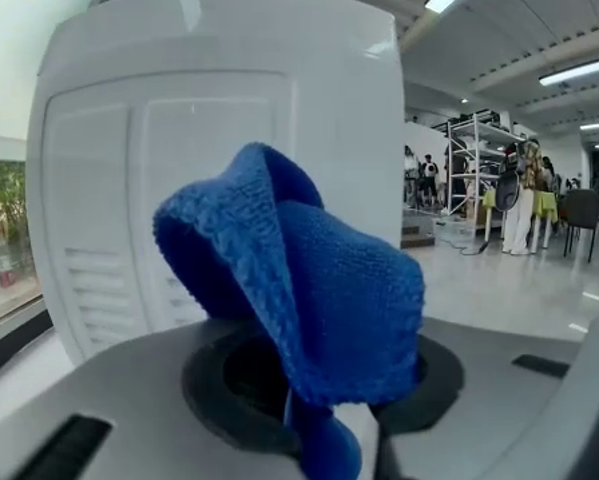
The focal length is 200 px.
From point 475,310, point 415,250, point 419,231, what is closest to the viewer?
point 475,310

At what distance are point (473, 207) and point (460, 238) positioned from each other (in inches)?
25.29

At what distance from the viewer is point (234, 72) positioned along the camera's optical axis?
0.266ft

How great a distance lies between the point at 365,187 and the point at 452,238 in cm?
311.8

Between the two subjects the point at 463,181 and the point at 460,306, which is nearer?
the point at 460,306

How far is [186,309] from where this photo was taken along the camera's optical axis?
112mm

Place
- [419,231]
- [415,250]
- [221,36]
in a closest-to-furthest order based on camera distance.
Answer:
[221,36], [415,250], [419,231]

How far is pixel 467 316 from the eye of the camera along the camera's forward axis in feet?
3.26

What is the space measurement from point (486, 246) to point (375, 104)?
3020 millimetres

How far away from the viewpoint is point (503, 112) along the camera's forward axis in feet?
8.24

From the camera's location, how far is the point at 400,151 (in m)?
0.10

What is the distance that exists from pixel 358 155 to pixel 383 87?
0.05 metres

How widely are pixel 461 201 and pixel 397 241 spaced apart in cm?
380.0

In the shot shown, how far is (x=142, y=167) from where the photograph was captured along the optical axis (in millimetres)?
88

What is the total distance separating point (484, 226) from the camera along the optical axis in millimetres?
2354

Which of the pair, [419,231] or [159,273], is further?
[419,231]

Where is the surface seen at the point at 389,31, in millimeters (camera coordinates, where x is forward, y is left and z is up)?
(82, -57, 136)

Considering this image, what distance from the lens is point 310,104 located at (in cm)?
9.1

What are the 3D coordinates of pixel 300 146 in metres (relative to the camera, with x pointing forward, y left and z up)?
(0.097, 0.000, 0.048)

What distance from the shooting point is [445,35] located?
4.449ft

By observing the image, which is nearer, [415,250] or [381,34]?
[381,34]

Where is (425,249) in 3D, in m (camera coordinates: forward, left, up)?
(2.133, -1.479, -0.152)

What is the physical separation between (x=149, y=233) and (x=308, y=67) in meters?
0.12
